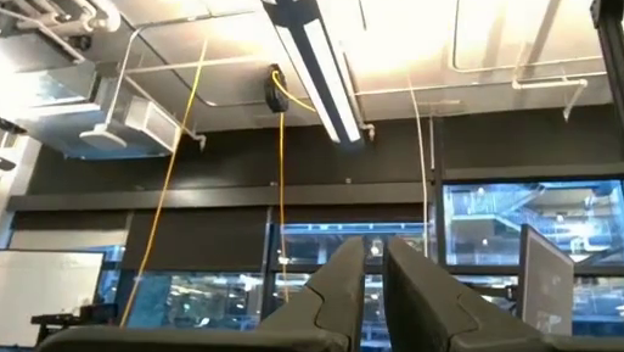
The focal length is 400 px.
[request] The spot at <481, 158> and the spot at <260, 21>: which one is nearer to the camera? Format: JSON
[reply] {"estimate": "spot at <260, 21>"}
[request] Which lies at the greater depth: the spot at <232, 183> or the spot at <558, 230>? Format: JSON
[reply] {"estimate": "spot at <232, 183>"}
[request] Give an estimate of the distance between the spot at <602, 327> and the spot at <535, 195>. I need it in meters. Format: JSON
[reply] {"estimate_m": 1.03}
